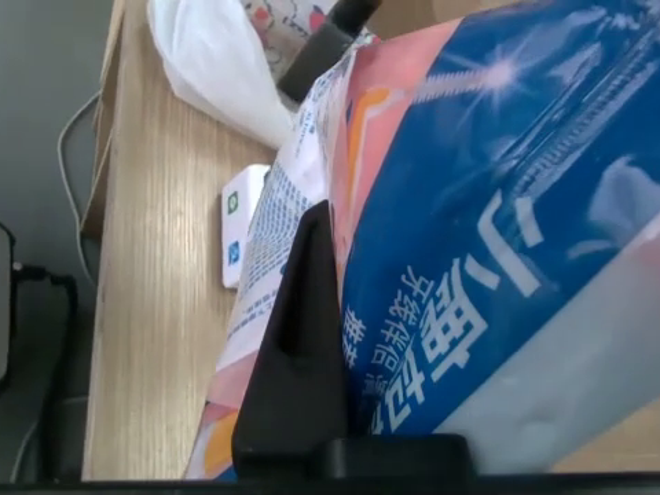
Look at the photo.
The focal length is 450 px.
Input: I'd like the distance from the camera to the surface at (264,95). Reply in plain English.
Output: Looks like 0.396 m.
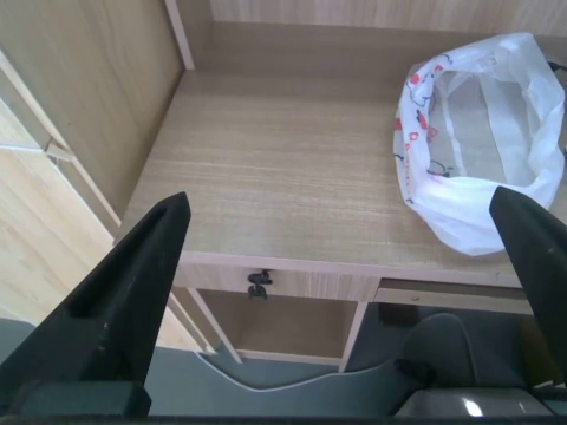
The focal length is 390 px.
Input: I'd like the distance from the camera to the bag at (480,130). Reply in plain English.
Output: Looks like 0.525 m.
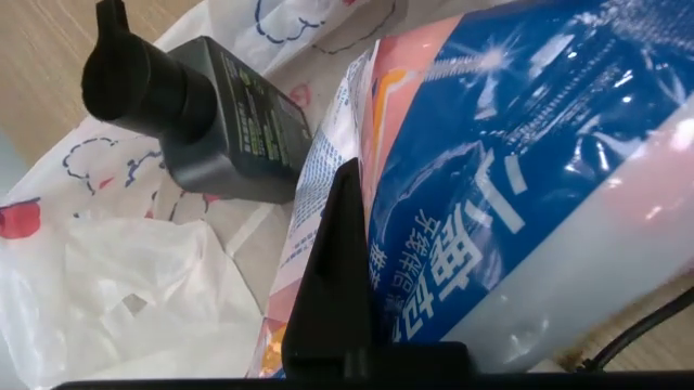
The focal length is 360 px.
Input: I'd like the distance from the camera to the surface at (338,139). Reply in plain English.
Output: Looks like 0.119 m.
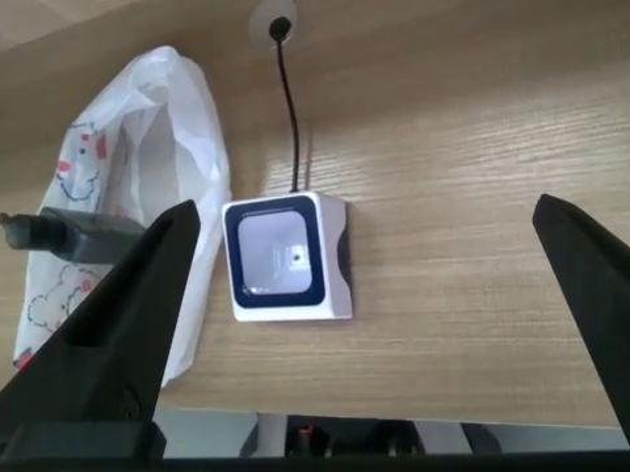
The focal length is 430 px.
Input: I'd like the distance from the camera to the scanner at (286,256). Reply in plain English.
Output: Looks like 0.354 m.
